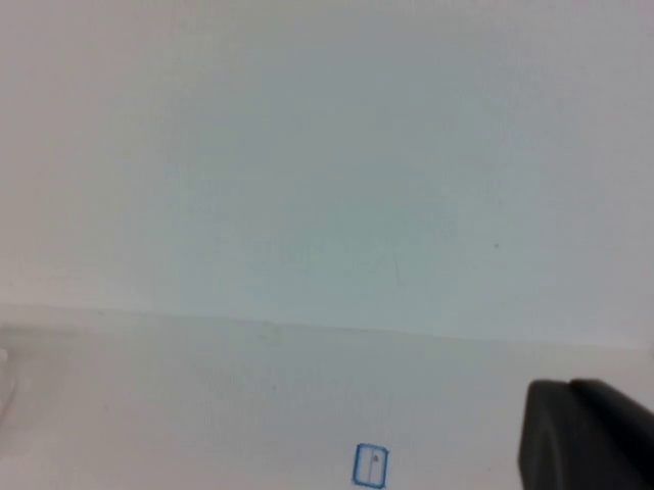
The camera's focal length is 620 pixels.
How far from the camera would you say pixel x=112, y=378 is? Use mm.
511 millimeters
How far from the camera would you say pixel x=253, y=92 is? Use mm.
468 millimeters
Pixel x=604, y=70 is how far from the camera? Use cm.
46.4 centimeters
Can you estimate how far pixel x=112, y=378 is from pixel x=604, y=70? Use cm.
45.3 centimeters
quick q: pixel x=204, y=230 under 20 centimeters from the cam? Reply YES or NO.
NO
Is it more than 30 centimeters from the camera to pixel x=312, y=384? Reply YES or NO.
YES
